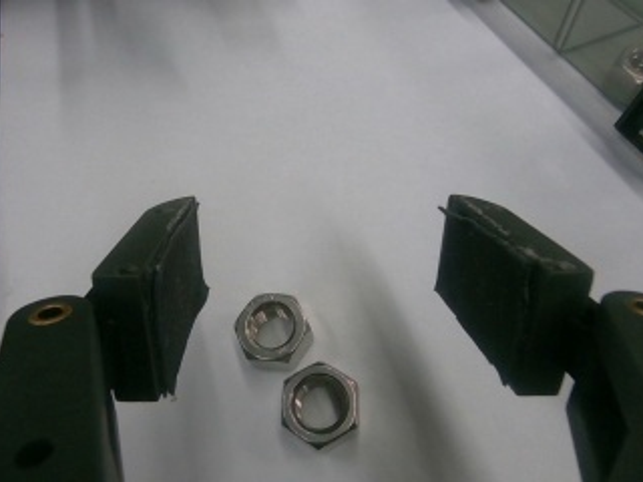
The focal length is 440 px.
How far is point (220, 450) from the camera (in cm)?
12.6
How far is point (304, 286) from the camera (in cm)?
14.8
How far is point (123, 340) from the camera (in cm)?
7.4
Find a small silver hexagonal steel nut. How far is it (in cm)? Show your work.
Position in the image: (318, 376)
Endpoints: (320, 362), (320, 448)
Size in the image = 448 - 362 = 86 px
Real size ≈ 2.2 cm
Distance = focal length * real size / size in the image = 440 * 2.2 / 86 = 11.3 cm
